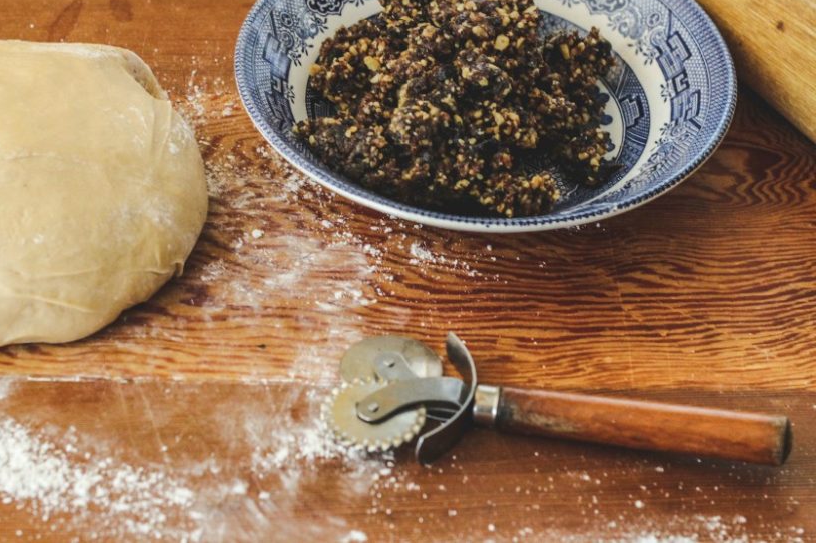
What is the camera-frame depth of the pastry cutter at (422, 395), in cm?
85.9
